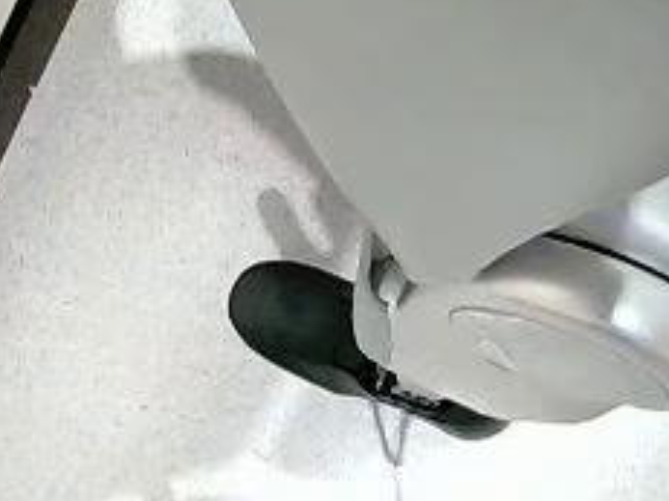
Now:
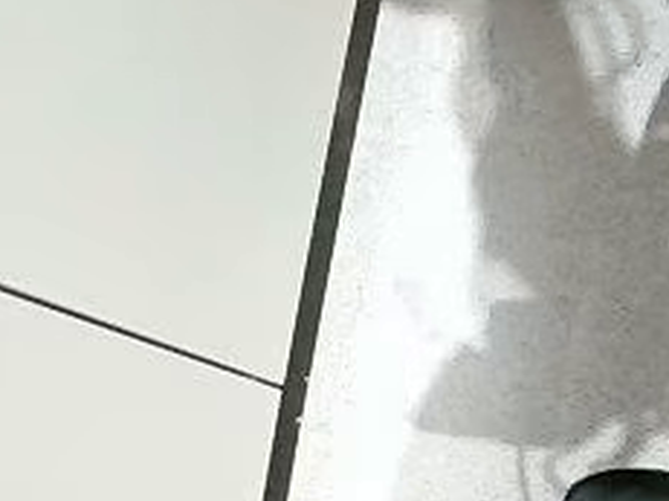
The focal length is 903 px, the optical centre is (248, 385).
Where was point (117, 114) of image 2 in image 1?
out of view
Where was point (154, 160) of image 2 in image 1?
out of view
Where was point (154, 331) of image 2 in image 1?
out of view
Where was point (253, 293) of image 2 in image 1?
out of view
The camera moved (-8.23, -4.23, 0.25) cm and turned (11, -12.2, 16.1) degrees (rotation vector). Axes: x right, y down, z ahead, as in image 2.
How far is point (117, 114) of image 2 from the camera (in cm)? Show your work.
In image 1: out of view, so can't triangulate
Depth ≈ 38.0 cm
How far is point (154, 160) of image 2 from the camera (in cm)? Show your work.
In image 1: out of view, so can't triangulate
Depth ≈ 40.7 cm
